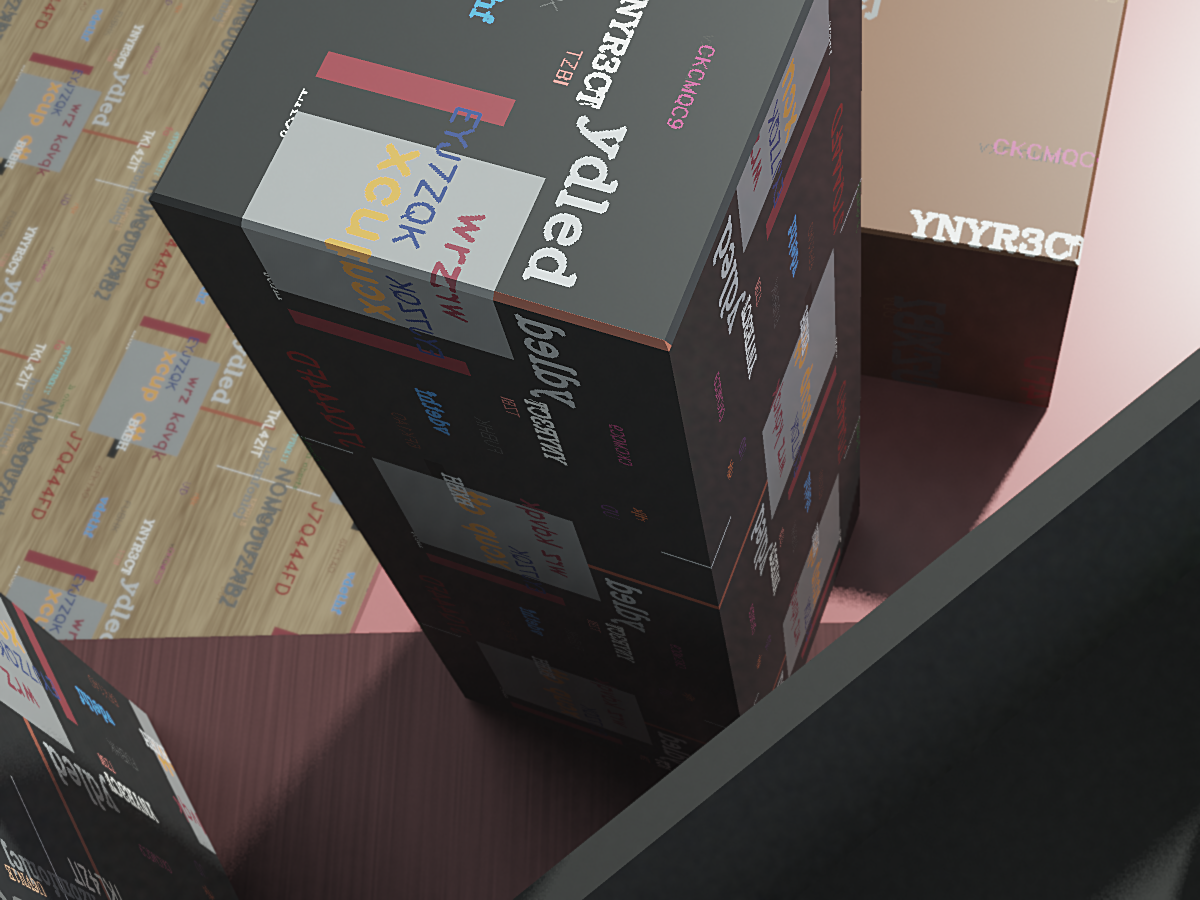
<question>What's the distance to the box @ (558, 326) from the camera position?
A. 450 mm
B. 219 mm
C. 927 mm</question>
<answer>B.</answer>
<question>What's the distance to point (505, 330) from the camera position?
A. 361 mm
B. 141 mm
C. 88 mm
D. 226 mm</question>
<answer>D.</answer>
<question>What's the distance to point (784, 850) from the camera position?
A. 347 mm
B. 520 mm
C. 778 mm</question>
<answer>A.</answer>
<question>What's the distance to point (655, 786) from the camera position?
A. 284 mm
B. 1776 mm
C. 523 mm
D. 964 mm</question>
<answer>A.</answer>
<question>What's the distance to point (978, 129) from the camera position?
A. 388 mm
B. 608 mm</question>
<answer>A.</answer>
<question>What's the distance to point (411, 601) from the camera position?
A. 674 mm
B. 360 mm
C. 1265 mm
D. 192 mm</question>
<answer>B.</answer>
